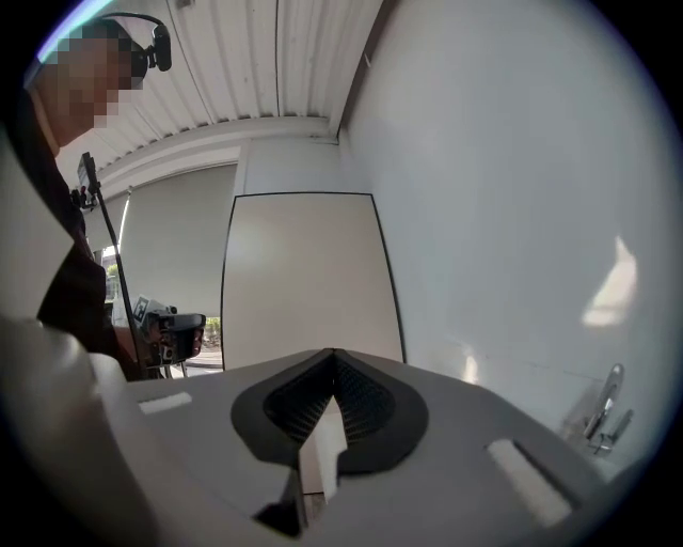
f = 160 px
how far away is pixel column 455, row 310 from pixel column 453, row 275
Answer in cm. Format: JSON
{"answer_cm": 12.4}

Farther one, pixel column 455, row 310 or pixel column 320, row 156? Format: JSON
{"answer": "pixel column 320, row 156"}

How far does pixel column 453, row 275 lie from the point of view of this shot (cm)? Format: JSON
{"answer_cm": 49.2}

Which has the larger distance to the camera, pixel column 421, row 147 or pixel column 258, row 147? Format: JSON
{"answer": "pixel column 258, row 147"}

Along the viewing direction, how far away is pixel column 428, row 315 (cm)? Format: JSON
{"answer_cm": 61.5}

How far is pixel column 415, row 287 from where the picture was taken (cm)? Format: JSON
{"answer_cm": 69.7}

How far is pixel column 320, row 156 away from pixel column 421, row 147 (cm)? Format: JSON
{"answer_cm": 120.0}

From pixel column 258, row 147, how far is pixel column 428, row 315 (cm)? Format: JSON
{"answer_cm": 198.5}

